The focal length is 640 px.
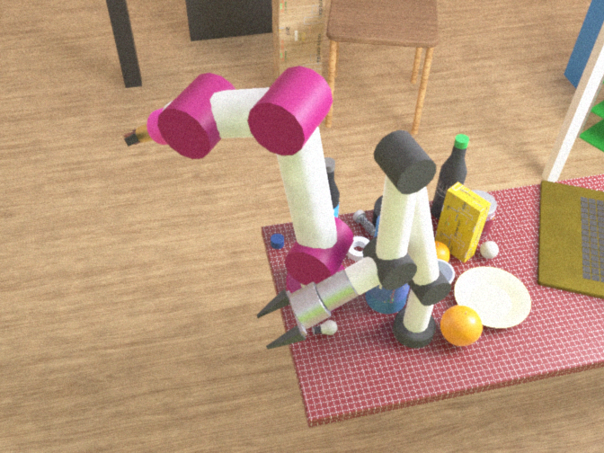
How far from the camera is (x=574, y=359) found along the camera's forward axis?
1286 millimetres

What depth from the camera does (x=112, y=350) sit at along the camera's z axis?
2044mm

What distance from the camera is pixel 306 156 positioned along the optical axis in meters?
1.09

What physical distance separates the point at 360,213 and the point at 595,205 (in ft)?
1.91

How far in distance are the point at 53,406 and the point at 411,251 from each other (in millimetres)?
1347

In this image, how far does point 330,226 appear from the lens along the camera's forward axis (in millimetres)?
1219

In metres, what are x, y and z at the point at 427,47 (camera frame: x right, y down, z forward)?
(0.486, -0.694, 2.471)

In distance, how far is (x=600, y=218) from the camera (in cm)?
153.2

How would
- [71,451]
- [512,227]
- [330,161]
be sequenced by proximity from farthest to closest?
[71,451] > [512,227] > [330,161]

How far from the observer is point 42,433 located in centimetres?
185.5

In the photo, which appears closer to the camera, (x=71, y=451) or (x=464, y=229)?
(x=464, y=229)

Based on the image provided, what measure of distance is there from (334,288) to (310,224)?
0.19 meters

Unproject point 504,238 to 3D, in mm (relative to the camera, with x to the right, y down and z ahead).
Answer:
(477, 29, 1502)

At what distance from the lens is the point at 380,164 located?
0.92 meters

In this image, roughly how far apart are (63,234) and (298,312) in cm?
160.6

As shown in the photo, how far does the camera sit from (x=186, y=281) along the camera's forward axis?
223.5 centimetres
